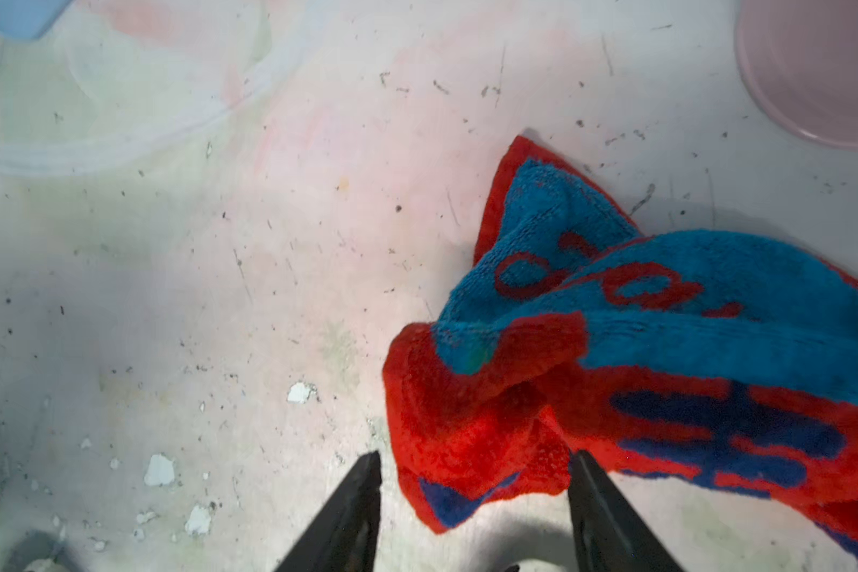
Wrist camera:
To be level with the cloth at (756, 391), the gripper must still advance 23 mm.
The up/down offset of the cloth from the tool axis, in the end effector's frame, is 3 mm up.
Measured against the claw, the cloth lies right.
